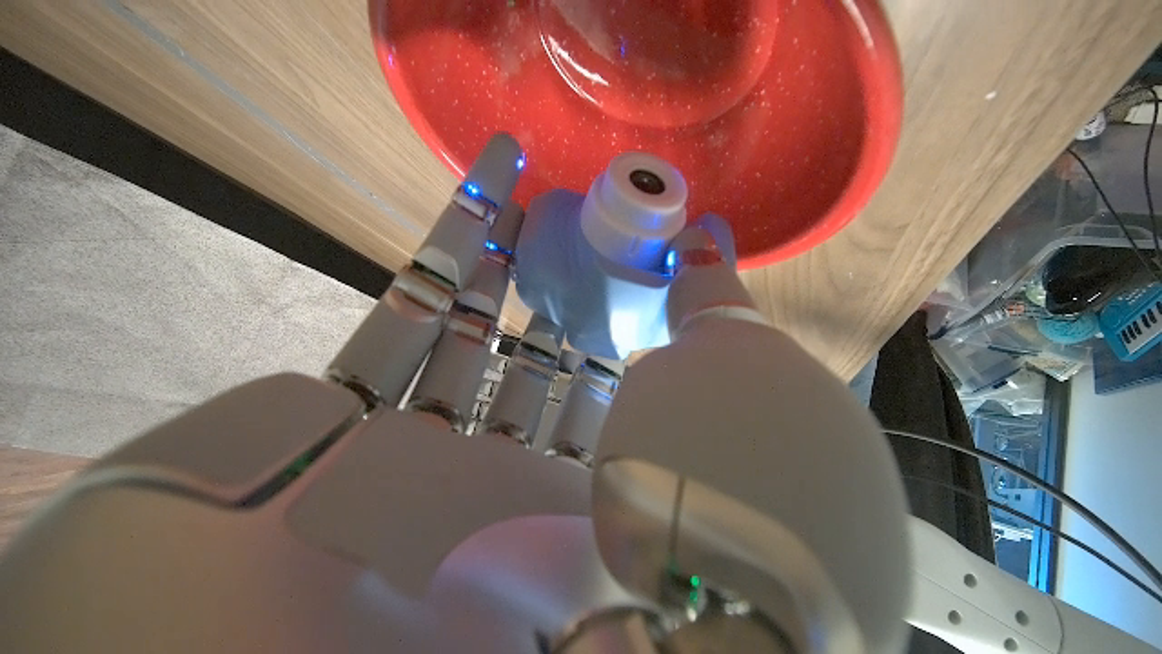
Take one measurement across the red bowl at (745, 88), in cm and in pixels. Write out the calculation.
Physical size: about 15.3 cm
Opposite edges: (420, 133), (897, 133)
Size in the image = 897 - 420 = 477 px
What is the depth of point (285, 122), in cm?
31.3
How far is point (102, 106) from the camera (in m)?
0.399
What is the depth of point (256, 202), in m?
0.511
